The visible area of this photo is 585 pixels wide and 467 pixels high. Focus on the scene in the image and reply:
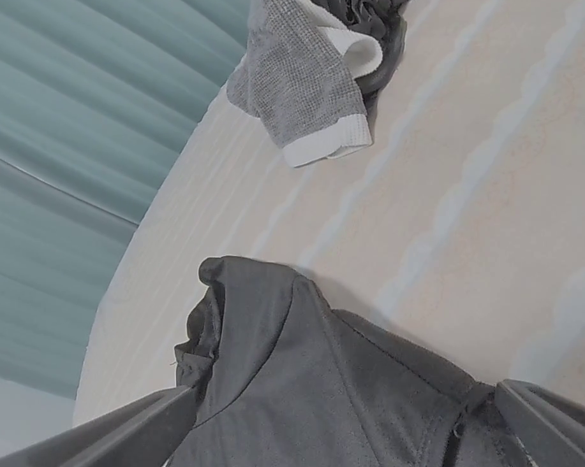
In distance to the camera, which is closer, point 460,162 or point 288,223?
point 460,162

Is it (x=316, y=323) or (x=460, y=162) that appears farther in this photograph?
(x=316, y=323)

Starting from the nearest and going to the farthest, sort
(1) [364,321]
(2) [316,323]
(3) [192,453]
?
(1) [364,321]
(2) [316,323]
(3) [192,453]

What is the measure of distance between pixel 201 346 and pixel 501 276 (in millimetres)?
251

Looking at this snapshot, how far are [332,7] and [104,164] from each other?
4.943 feet

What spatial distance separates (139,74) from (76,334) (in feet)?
5.239

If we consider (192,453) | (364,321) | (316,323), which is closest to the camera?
(364,321)

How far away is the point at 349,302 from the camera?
186 mm

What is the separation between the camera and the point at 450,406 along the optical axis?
0.105 m

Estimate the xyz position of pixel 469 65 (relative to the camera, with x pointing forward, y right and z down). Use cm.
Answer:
(18.0, 11.2, -10.9)

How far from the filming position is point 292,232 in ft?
0.882

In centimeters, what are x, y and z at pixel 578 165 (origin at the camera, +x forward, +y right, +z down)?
(10.5, 11.8, -2.8)

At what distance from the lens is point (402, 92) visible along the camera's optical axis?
227mm

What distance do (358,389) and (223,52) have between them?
4.997ft

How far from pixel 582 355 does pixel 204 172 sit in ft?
2.166

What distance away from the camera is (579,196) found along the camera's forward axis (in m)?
0.101

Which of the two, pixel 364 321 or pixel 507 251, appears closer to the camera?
pixel 507 251

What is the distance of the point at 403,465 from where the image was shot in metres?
0.110

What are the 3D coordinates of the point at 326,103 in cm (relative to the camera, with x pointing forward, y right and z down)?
(24.6, 2.5, -10.1)

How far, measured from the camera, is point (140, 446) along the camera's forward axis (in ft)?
0.227

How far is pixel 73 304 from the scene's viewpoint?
1769mm

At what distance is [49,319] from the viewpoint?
1.764 meters

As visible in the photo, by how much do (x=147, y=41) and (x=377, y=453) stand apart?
1575 millimetres
